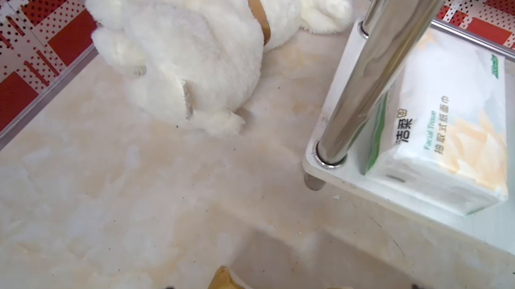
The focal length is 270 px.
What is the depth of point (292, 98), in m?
0.339
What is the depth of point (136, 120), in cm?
29.9
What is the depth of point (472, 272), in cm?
28.0
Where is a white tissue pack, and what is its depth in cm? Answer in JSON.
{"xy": [439, 156], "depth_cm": 18.6}
